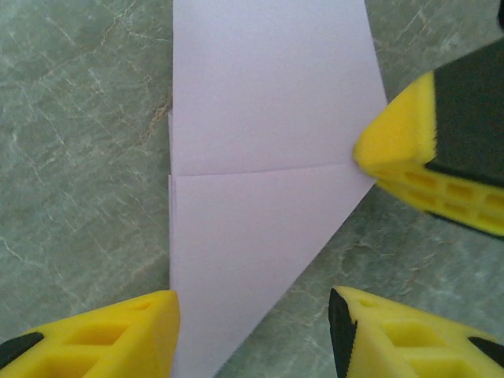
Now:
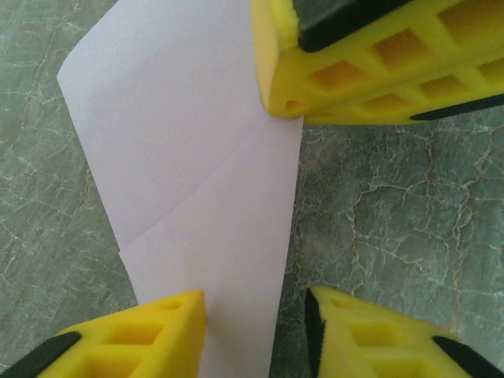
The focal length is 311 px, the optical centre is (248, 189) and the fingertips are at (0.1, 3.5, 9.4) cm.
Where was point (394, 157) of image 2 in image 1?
[382, 230]
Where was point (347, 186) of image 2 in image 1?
[347, 234]
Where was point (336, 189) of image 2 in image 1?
[339, 233]
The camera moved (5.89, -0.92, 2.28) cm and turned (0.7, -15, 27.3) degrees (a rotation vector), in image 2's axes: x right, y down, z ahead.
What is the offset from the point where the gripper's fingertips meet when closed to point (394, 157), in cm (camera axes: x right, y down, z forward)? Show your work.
Match in image 1: (382, 230)
Lens distortion: small
Corrected for the turn = (382, 230) rotated by (-0.7, 15, -27.3) degrees = (497, 142)
Disparity in x = 497 - 394 = 103 px
Pixels from centre = 497 - 248 = 249 px
Depth = (focal length * move right - pixels from centre * move ahead) / disparity = (311 * 5.89 - 249 * 2.28) / 103 = (1831.79 - 567.72) / 103 = 1264.07 / 103 = 12.3 cm
Right of the camera = (x - centre x) * depth / focal length = (394 - 248) * 12.3 / 311 = 5.8 cm
Down from the camera = (y - centre y) * depth / focal length = (157 - 189) * 12.3 / 311 = -1.3 cm
From the fingertips = (right, down, depth) - fingertips = (5.8, -1.3, 12.3) - (0.1, 3.5, 9.4) = (5.7, -4.8, 2.9) cm
Between the fingers? no
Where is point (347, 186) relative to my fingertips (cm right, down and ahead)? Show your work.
Match in image 1: (347, 234)
Lens distortion: small
Corrected for the turn = (347, 234) rotated by (-0.7, 15, -27.3) degrees = (457, 166)
Disparity in x = 457 - 347 = 110 px
Pixels from centre = 457 - 248 = 209 px
Depth = (focal length * move right - pixels from centre * move ahead) / disparity = (311 * 5.89 - 209 * 2.28) / 110 = (1831.79 - 476.52) / 110 = 1355.27 / 110 = 12.3 cm
Right of the camera = (x - centre x) * depth / focal length = (347 - 248) * 12.3 / 311 = 3.9 cm
Down from the camera = (y - centre y) * depth / focal length = (186 - 189) * 12.3 / 311 = -0.1 cm
From the fingertips = (right, down, depth) - fingertips = (3.9, -0.1, 12.3) - (0.1, 3.5, 9.4) = (3.8, -3.6, 2.9) cm
Between the fingers? no
